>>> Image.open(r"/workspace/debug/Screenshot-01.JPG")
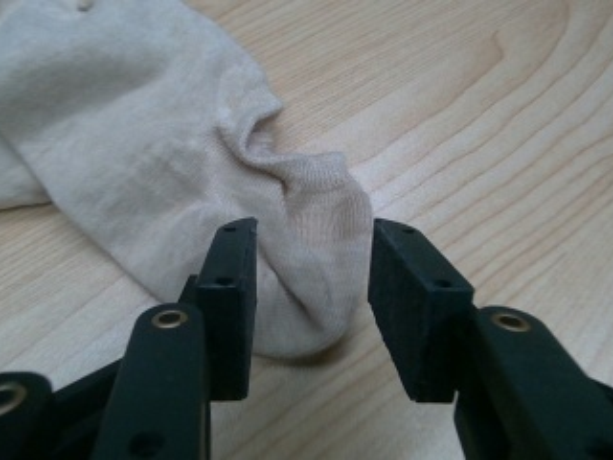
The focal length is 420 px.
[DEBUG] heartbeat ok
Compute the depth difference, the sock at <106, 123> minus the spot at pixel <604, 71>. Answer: -59 millimeters
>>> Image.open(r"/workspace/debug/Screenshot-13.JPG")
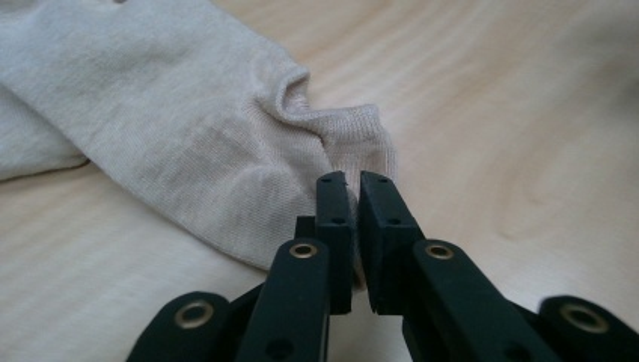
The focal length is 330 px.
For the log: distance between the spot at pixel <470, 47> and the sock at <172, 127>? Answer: 150 millimeters
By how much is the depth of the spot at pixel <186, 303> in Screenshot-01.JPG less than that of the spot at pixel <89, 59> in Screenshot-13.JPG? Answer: 34 millimeters
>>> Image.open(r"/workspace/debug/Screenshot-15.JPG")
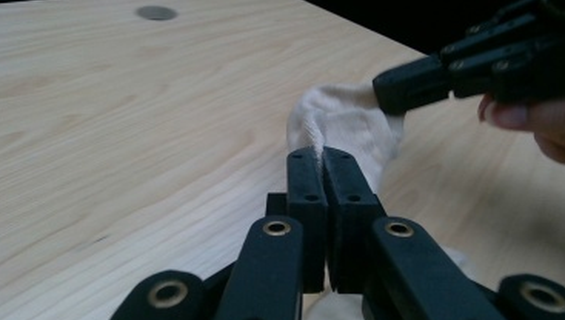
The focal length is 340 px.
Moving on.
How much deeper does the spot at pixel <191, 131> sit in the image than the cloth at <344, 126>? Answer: 89 millimeters
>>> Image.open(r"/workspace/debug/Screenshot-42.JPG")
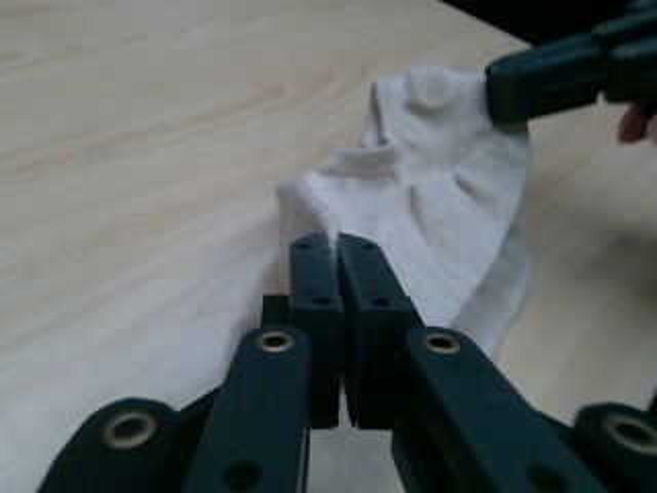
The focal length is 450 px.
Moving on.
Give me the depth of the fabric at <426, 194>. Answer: 169 millimeters
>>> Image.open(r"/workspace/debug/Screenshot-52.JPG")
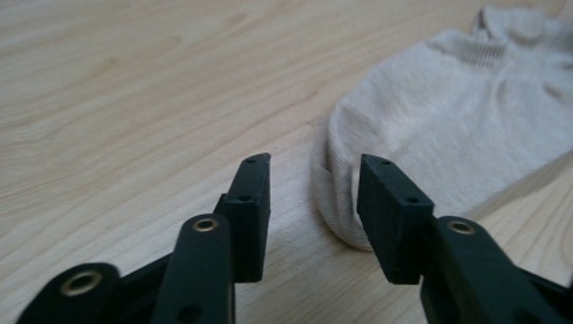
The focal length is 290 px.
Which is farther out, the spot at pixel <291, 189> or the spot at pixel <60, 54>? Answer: the spot at pixel <60, 54>
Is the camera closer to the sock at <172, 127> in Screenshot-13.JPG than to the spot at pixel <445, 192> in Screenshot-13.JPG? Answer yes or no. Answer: yes
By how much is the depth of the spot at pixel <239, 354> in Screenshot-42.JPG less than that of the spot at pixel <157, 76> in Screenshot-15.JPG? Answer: 253 millimeters
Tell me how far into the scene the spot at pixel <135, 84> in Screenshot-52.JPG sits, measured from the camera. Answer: 175 millimeters
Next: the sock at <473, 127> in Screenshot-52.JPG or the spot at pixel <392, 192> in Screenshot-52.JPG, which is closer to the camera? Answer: the spot at pixel <392, 192> in Screenshot-52.JPG
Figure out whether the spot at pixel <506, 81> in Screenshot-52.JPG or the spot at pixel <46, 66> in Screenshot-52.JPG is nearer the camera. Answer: the spot at pixel <506, 81> in Screenshot-52.JPG
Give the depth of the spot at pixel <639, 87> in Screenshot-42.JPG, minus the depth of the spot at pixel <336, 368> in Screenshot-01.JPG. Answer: 56 millimeters
